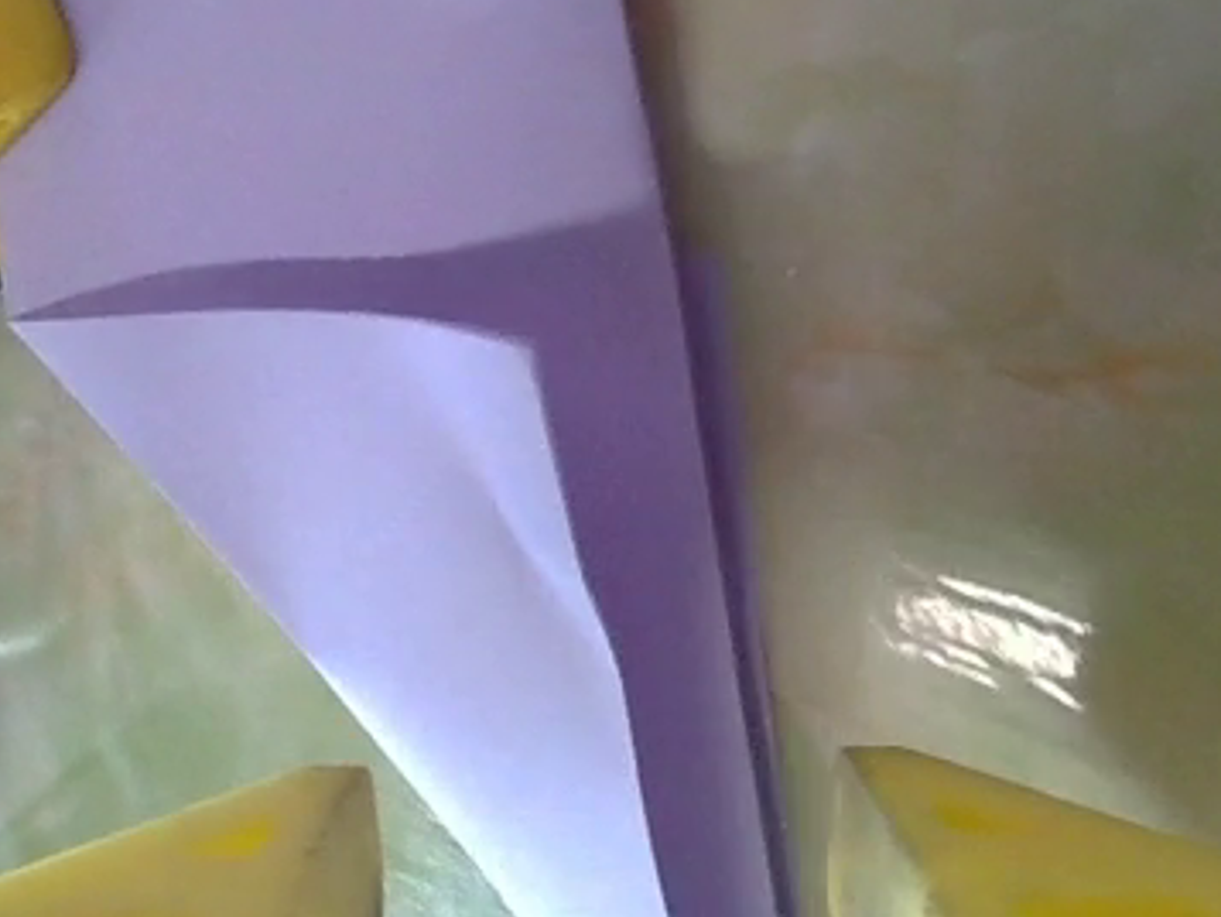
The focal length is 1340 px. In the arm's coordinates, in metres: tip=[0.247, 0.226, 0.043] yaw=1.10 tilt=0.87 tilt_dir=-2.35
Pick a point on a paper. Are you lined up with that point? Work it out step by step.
Paper: at (336, 224)
Where the gripper would land if lowered straight down: (874, 672)
Offset right in the image ≈ -0.060 m
Offset up in the image ≈ 0.034 m
Image right, in the arm's axes = (cos(yaw), sin(yaw)) = (cos(1.10), sin(1.10)) = (0.454, 0.891)
Image up, in the arm's axes = (-sin(yaw), cos(yaw)) = (-0.891, 0.454)
Move = offset right * image right + offset up * image up = -0.060 * (0.454, 0.891) + 0.034 * (-0.891, 0.454) = (-0.058, -0.038) m
Goal = tip + move = (0.247, 0.226) + (-0.058, -0.038) = (0.189, 0.188) m
Length of the move = sqrt((-0.058)^2 + (-0.038)^2) = 0.069 m
Lined up (within 0.02 m)? 0.069 >= 0.02, so no
